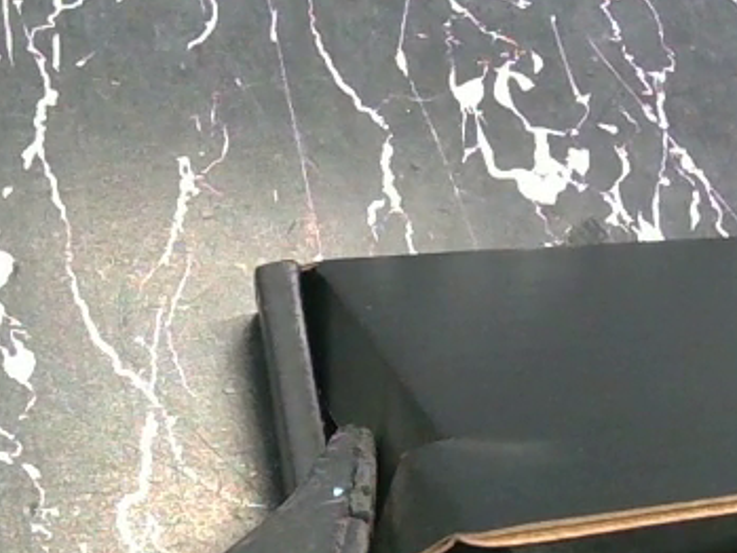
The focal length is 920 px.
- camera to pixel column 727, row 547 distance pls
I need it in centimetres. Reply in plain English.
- The range from the camera to pixel column 727, row 547 is 16.7 centimetres.
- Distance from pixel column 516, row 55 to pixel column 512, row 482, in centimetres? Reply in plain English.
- Going straight from pixel column 512, row 482 to pixel column 516, row 55 covers 17.7 centimetres.
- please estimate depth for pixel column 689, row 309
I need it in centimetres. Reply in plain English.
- Seen from the camera, pixel column 689, row 309 lies at a depth of 16.3 centimetres.
